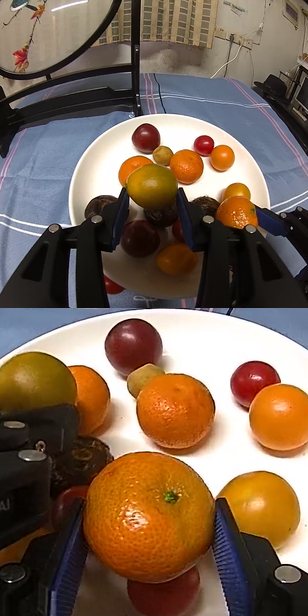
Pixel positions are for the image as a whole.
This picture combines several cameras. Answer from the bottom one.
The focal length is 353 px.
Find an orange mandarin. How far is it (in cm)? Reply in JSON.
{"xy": [150, 518], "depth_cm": 9.7}
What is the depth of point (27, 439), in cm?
10.1
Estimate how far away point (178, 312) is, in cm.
26.8
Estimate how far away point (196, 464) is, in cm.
19.7
